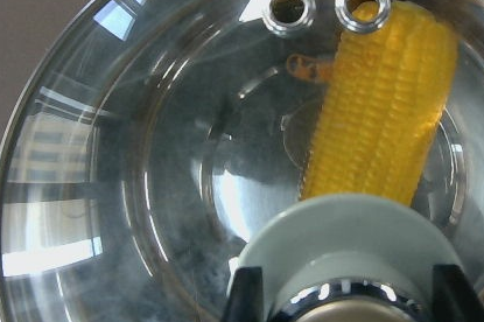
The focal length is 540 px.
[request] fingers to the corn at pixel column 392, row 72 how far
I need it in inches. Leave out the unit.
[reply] 3.5
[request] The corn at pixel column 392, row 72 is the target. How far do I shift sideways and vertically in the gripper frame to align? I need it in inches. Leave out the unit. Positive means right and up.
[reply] [0.8, 2.5]
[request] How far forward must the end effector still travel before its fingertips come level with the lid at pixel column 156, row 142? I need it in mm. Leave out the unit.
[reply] 95
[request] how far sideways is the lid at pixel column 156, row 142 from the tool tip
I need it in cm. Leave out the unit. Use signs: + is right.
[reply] -8.3
